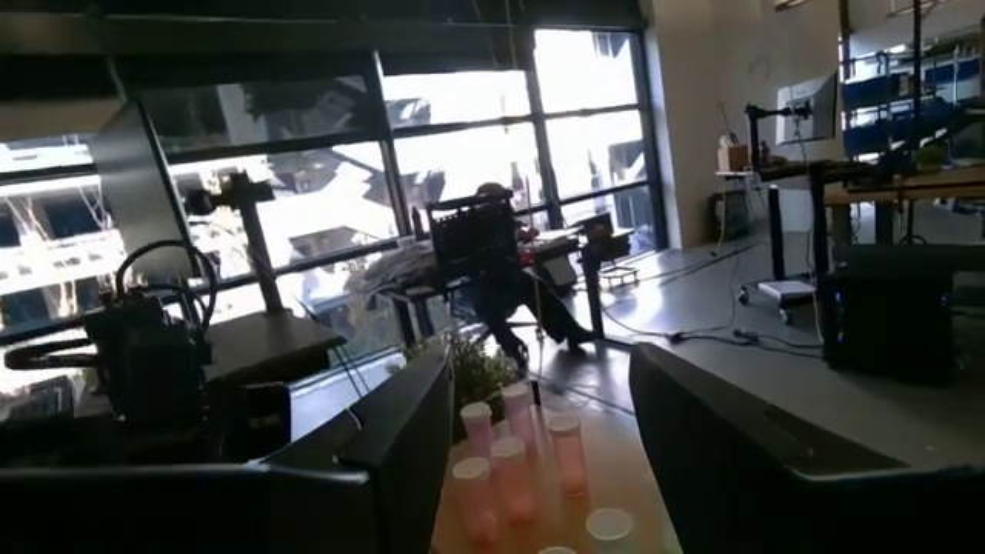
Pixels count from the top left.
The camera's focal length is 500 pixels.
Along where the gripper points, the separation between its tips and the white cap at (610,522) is 0.12 m.
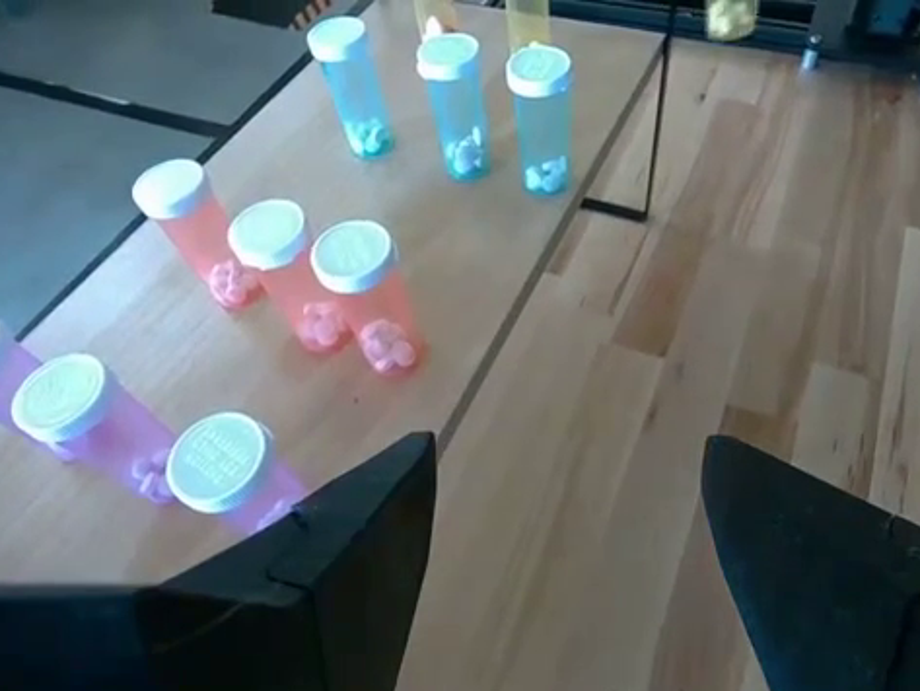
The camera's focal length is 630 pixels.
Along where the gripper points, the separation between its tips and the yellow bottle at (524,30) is 0.32 m.
